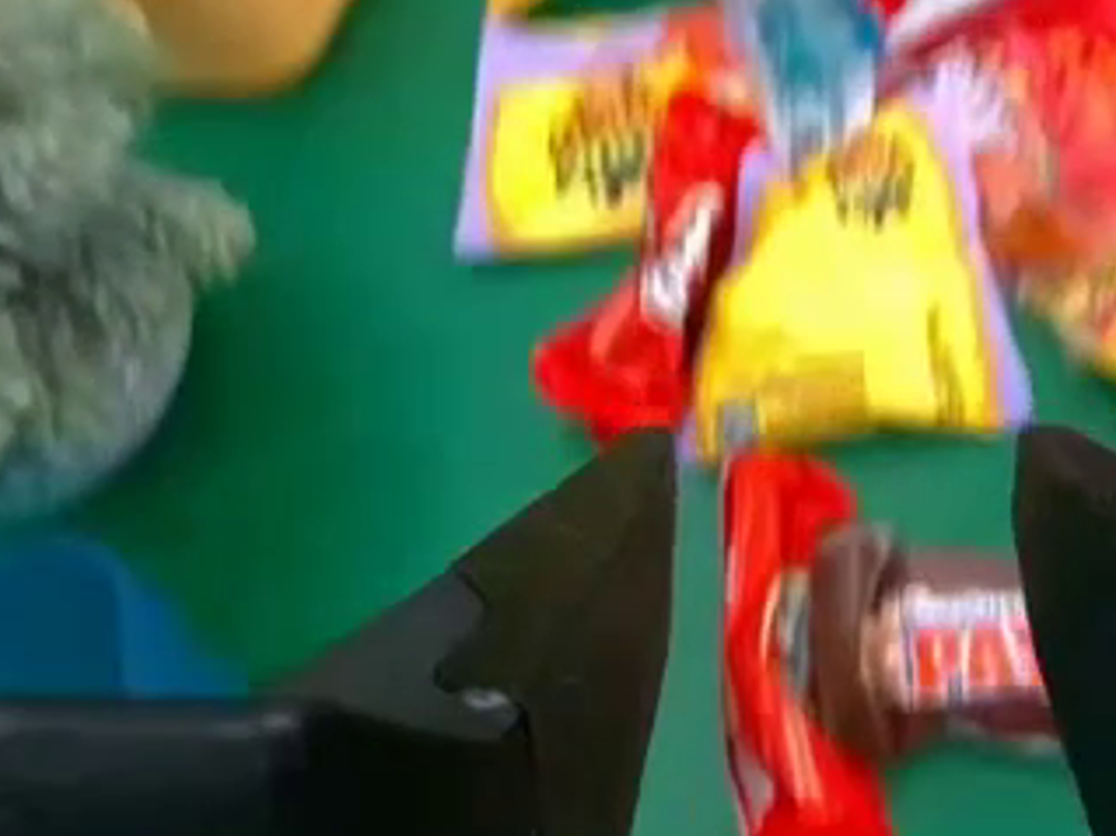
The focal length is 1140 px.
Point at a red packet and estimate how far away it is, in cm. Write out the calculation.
Location: (613, 362)
Edges: (587, 423), (751, 118)
Span in the image = sqrt((751 - 587)^2 + (423 - 118)^2) = 346 px
Actual span: about 8.2 cm
Depth = focal length * actual span / span in the image = 1140 * 8.2 / 346 = 27.0 cm
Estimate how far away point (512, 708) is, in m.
0.06
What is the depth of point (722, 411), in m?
0.25
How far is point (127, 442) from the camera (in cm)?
22.9
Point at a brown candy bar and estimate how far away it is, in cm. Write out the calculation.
Location: (918, 627)
Edges: (911, 549), (935, 737)
Span in the image = sqrt((935 - 911)^2 + (737 - 549)^2) = 190 px
Actual span: about 3.4 cm
Depth = focal length * actual span / span in the image = 1140 * 3.4 / 190 = 20.4 cm
